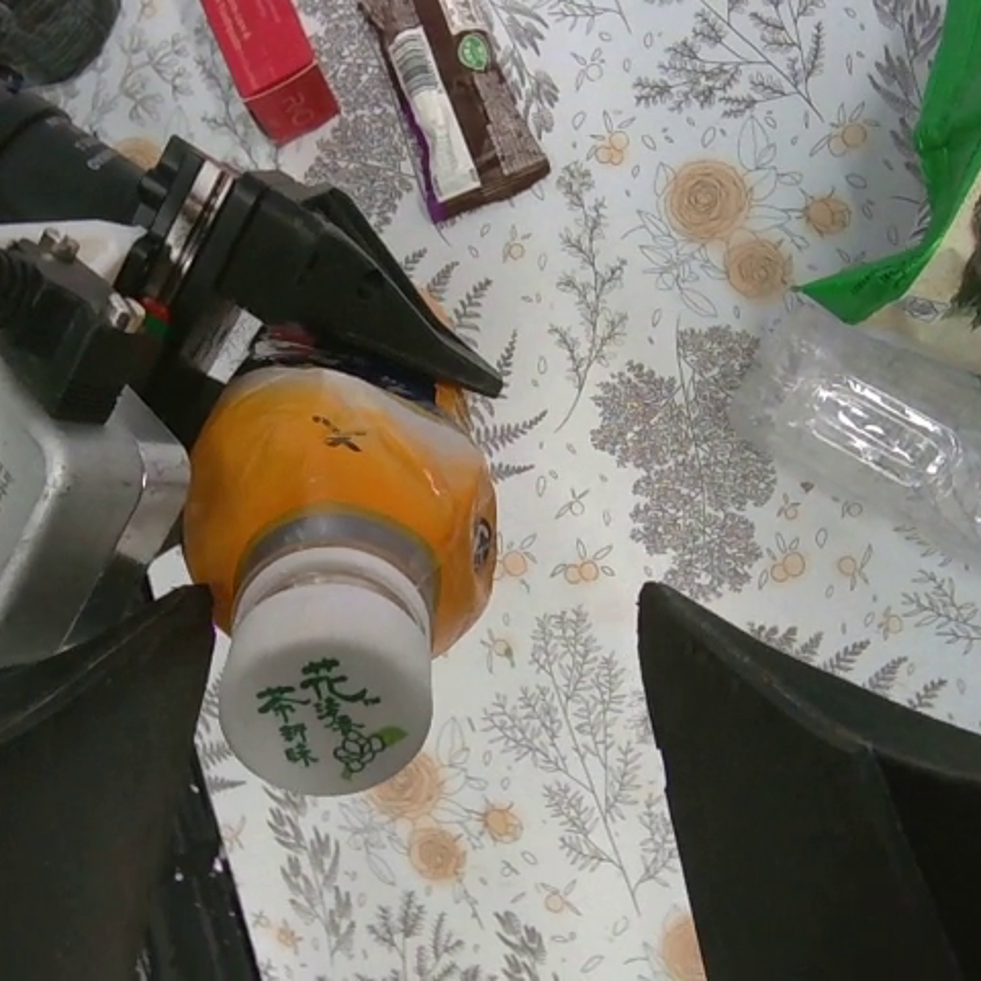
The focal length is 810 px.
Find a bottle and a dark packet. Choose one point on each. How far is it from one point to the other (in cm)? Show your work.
Bottle: pixel (342, 495), depth ≈ 13.8 cm
Dark packet: pixel (479, 152), depth ≈ 38.7 cm
Difference in the image plane ≈ 17.2 cm
Depth difference = 38.7 - 13.8 = 24.9 cm
Distance = √(difference in the image plane² + depth difference²) = √(17.2² + 24.9²) = 30.3 cm
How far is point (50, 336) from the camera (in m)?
0.104
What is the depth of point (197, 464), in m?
0.152
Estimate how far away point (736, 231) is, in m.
0.381
